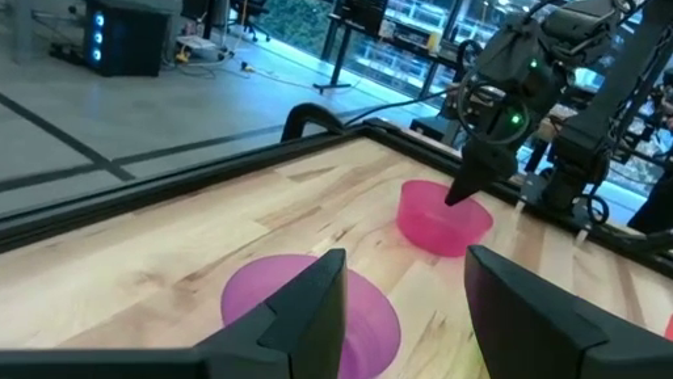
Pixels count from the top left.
The camera sees the purple bowl at pixel (371,328) at a depth of 12in.
In camera coordinates, the point at (286,295) has a depth of 3in.
Measured from the camera, the closer of the point at (312,289) and the point at (580,253) is the point at (312,289).
Measured from the camera, the point at (22,24) is 123in away.
The scene depth at the point at (626,70) is 23in.
Looking through the camera, the point at (335,32) is about 168in away.
